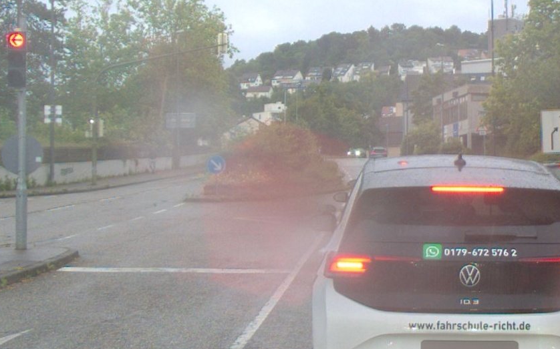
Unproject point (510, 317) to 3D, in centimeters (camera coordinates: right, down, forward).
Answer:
(122, 73, 562)

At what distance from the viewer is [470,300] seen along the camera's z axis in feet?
18.7

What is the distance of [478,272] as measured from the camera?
5663 mm

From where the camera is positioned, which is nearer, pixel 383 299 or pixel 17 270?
pixel 383 299

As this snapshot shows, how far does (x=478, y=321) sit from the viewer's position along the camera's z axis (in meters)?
5.64

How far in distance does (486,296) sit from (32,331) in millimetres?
5399

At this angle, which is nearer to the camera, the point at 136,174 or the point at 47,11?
the point at 136,174

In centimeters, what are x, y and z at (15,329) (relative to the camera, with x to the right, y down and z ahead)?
(-237, 133, 1013)

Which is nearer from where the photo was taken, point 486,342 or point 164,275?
point 486,342

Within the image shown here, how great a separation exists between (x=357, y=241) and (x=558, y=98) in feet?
136

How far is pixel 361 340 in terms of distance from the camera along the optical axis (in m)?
5.74

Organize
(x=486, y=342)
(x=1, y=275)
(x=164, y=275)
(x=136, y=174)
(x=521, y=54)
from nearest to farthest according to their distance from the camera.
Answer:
(x=486, y=342), (x=1, y=275), (x=164, y=275), (x=521, y=54), (x=136, y=174)

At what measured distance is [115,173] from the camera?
6332 cm

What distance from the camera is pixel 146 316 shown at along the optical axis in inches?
428

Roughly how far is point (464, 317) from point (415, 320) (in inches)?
10.1

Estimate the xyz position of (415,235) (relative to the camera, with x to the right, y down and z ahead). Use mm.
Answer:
(735, 314, 5802)

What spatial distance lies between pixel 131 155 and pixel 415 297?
6277 cm

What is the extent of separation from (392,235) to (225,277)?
864 centimetres

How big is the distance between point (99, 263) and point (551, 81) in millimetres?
34440

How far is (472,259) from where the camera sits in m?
5.75

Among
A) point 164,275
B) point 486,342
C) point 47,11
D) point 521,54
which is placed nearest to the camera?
point 486,342

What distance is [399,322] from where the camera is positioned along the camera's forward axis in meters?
5.70

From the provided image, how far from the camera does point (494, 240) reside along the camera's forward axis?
572 cm
